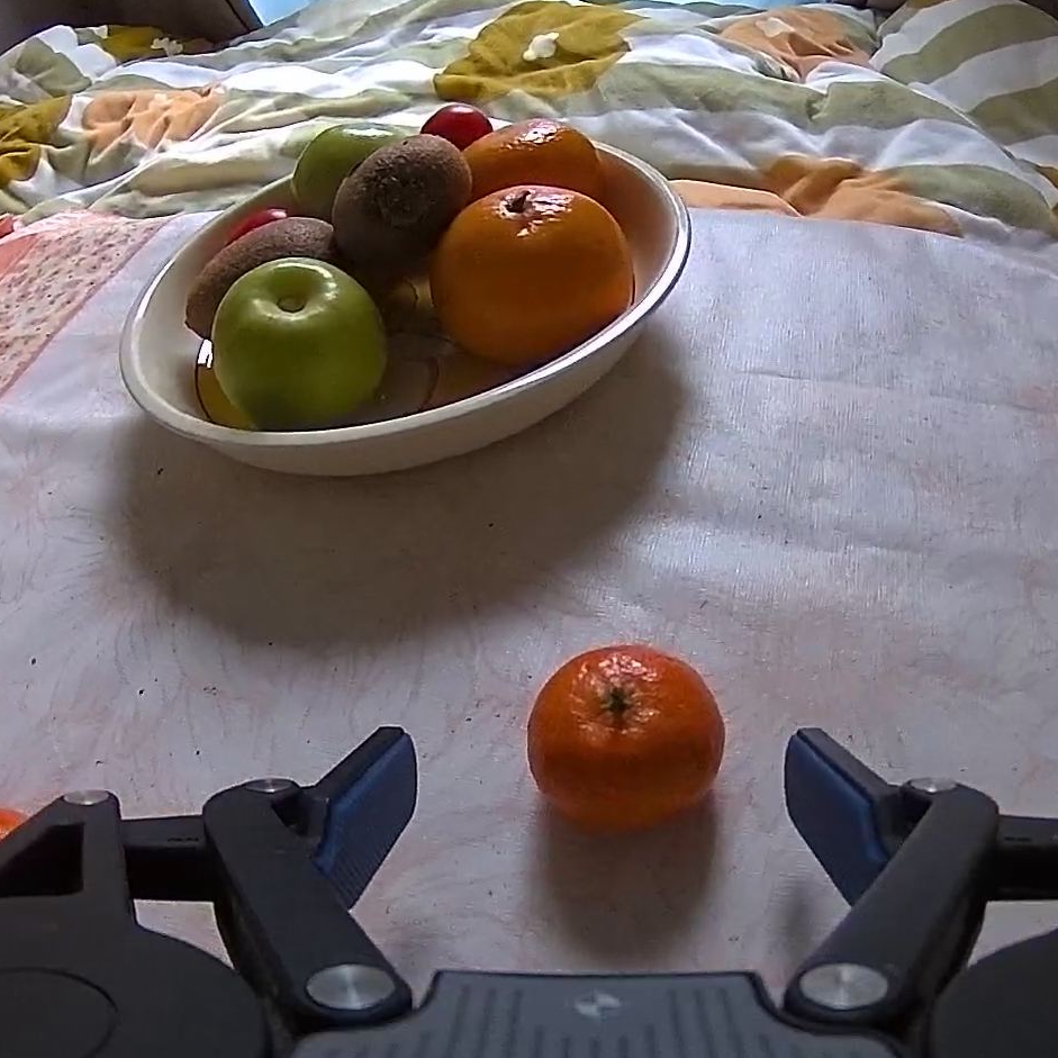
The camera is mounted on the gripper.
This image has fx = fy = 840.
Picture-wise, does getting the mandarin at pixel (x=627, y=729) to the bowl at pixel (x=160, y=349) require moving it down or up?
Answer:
up
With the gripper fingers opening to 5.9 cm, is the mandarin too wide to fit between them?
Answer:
no
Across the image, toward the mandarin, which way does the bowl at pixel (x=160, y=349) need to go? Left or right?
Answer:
right
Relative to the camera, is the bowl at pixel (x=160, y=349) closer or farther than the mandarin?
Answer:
farther
